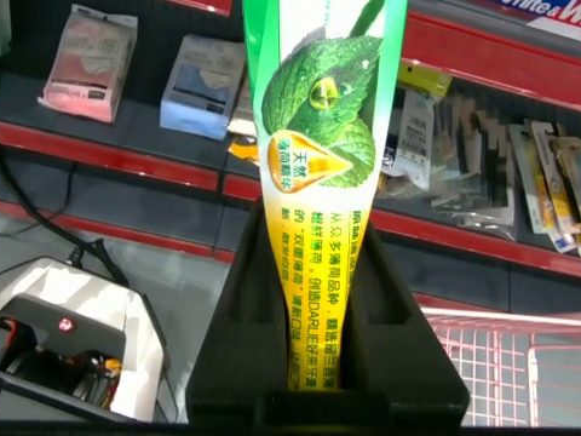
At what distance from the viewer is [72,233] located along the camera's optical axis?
1084 mm

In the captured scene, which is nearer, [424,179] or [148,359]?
[424,179]

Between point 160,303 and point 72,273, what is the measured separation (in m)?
0.27

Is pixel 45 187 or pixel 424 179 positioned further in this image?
pixel 45 187

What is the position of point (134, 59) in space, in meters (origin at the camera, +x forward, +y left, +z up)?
(0.738, 0.298, 0.301)

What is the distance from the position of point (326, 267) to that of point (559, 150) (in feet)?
3.06

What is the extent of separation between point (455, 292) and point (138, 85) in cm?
100.1

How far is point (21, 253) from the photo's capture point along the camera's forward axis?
1.07 m

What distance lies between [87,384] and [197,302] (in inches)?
14.39

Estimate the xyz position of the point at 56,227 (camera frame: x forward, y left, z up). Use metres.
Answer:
(1.027, 0.631, -0.025)

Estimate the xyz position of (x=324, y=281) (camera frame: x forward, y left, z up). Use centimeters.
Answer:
(8.1, -0.7, -1.3)

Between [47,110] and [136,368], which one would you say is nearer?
[47,110]

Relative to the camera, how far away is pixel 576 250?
0.80 meters

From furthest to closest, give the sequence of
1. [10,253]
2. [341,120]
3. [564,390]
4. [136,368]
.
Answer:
[564,390] → [10,253] → [136,368] → [341,120]

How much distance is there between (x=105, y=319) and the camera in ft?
3.06

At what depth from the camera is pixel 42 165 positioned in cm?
103.7

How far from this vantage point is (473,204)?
2.449ft

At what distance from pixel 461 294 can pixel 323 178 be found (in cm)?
123.3

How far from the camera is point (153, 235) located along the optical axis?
42.19 inches

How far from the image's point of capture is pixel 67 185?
1.04m

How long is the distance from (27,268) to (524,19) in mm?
1056

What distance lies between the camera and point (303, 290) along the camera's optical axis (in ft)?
0.27

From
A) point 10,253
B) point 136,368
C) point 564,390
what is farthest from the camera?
point 564,390
